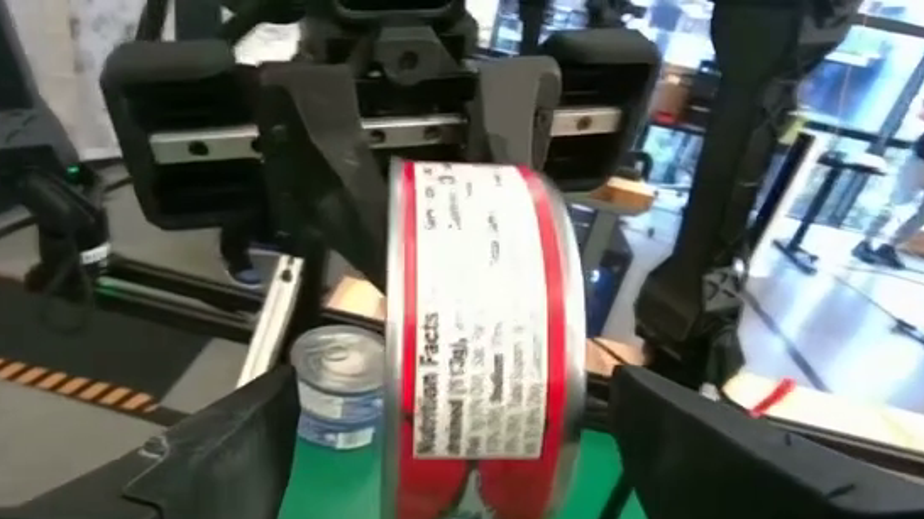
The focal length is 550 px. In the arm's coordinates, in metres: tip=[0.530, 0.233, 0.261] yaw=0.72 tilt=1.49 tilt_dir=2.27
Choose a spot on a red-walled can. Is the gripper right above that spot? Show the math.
Red-walled can: pixel (483, 332)
Spot straight below the gripper: (467, 394)
Gap right in the image ≈ -0.001 m
Gap up in the image ≈ -0.004 m
Image right, in the arm's axes = (cos(yaw), sin(yaw)) = (cos(0.72), sin(0.72)) = (0.752, 0.659)
Image up, in the arm's axes = (-sin(yaw), cos(yaw)) = (-0.659, 0.752)
Move = gap right * image right + gap up * image up = -0.001 * (0.752, 0.659) + (-0.004) * (-0.659, 0.752) = (0.002, -0.004) m
New position = tip + move = (0.530, 0.233) + (0.002, -0.004) = (0.532, 0.229) m
Length of the move = sqrt(0.002^2 + (-0.004)^2) = 0.004 m
Lined up (within 0.02 m)? 0.004 < 0.02, so yes
